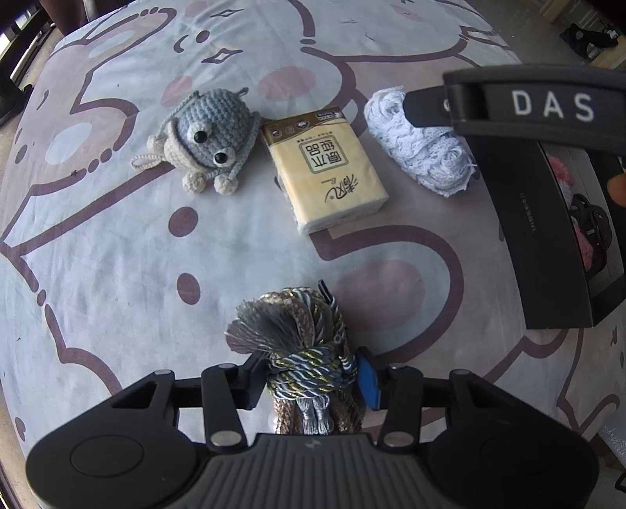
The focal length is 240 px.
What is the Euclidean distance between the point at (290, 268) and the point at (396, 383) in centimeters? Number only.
8.9

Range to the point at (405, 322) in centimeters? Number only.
14.4

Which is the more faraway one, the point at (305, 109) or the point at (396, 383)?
point at (305, 109)

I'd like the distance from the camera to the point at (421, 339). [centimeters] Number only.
14.3

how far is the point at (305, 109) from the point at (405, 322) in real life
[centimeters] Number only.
17.0

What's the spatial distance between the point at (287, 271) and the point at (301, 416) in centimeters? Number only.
8.5

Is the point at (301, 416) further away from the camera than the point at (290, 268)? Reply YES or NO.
NO.

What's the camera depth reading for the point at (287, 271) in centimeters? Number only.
14.6

